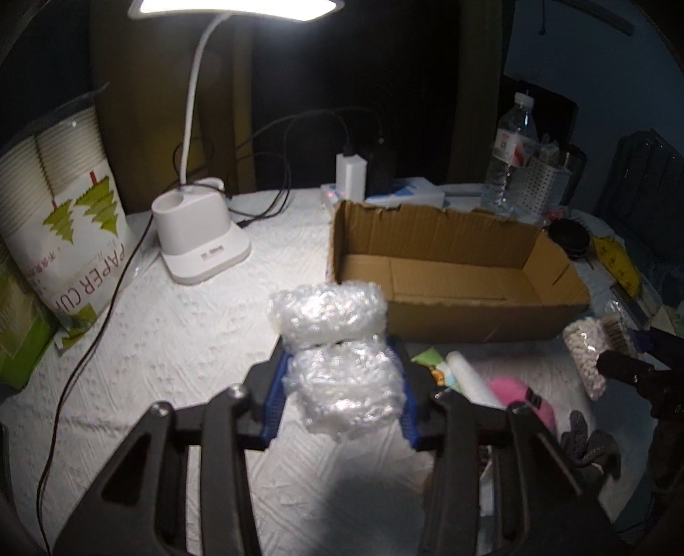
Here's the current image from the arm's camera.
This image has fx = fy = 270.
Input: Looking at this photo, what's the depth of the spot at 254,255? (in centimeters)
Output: It's about 29.6 cm away.
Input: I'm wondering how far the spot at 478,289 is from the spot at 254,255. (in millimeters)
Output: Approximately 259 mm.
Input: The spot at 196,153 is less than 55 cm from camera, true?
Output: yes
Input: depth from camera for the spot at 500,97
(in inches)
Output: It's 44.1 in away.
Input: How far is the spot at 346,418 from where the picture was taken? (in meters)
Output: The depth is 0.082 m.
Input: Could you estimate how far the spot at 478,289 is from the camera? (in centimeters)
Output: Depth: 27.4 cm.
